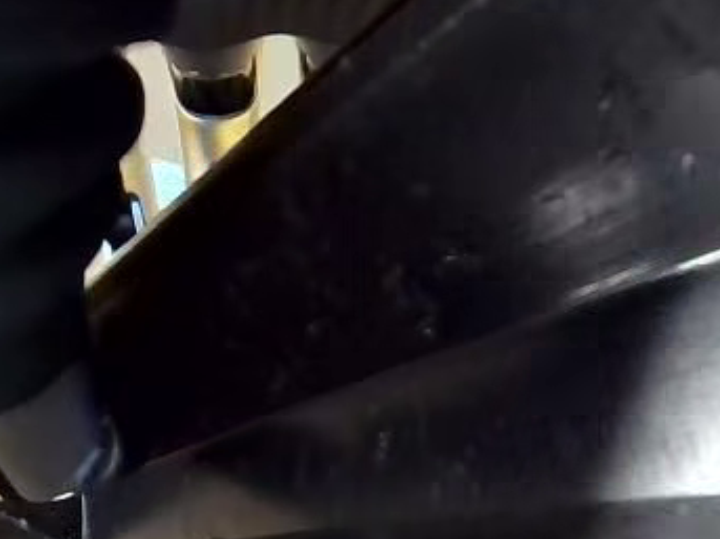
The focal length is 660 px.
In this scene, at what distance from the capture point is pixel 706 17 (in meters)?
0.066

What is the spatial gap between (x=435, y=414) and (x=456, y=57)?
3.9 cm

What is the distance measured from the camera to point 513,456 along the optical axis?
70 millimetres

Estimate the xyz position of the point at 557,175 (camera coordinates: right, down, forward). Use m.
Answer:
(0.020, -0.010, 0.074)

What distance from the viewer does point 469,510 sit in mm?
70

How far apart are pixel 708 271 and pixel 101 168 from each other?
0.202 ft

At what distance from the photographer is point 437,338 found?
82mm

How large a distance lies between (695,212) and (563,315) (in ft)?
0.052

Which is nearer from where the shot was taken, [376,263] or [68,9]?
[68,9]

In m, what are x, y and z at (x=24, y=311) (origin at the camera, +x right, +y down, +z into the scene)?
(-0.037, 0.005, 0.071)

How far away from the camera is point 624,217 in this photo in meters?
0.072

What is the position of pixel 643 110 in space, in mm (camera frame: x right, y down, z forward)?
(27, -15, 70)

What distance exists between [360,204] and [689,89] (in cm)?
3.5

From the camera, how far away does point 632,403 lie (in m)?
0.066

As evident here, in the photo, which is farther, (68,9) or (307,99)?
(307,99)

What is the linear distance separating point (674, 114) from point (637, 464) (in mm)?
33

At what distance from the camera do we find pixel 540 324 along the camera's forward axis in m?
0.077

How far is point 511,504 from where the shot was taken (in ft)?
0.222

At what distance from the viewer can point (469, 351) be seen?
3.19 inches

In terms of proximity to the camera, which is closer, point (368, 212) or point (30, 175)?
point (30, 175)
